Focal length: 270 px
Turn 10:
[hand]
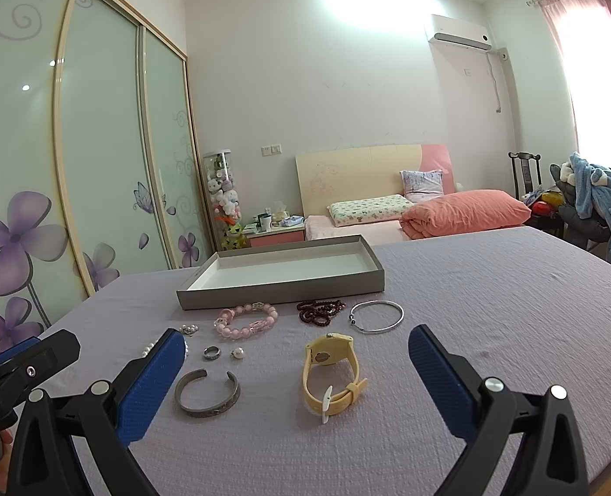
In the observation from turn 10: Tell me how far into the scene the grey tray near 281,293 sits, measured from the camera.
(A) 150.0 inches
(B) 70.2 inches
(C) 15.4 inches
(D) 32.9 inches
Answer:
(C) 15.4 inches
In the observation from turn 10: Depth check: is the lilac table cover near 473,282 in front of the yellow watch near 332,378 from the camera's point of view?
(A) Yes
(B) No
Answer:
(B) No
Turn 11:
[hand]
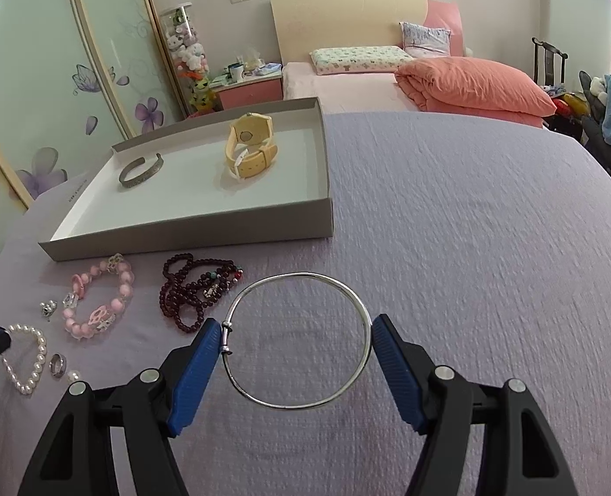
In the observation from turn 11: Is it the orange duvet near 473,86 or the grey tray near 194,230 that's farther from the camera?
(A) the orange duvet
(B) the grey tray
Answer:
(A) the orange duvet
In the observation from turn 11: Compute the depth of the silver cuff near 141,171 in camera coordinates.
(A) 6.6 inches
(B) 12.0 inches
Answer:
(B) 12.0 inches
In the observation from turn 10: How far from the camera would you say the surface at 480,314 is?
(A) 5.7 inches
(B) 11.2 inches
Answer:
(B) 11.2 inches
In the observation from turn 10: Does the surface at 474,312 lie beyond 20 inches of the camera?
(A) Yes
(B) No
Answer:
(B) No
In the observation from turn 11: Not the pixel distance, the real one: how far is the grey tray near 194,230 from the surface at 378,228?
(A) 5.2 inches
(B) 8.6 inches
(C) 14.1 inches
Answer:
(A) 5.2 inches
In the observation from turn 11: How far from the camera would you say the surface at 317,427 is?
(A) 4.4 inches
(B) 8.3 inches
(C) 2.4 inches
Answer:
(A) 4.4 inches
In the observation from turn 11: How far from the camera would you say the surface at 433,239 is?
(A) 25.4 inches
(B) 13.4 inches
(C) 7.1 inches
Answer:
(C) 7.1 inches
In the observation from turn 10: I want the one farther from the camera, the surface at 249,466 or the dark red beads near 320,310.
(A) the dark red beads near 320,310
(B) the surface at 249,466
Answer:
(A) the dark red beads near 320,310
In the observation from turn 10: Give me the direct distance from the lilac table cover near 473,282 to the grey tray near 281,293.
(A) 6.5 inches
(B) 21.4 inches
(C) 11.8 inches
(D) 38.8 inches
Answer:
(C) 11.8 inches
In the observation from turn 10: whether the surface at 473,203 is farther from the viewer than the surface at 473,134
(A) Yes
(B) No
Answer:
(B) No
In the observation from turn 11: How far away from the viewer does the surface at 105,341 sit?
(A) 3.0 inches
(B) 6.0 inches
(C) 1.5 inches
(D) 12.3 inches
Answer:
(B) 6.0 inches
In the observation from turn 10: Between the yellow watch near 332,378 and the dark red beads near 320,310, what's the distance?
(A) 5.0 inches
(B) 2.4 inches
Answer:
(A) 5.0 inches
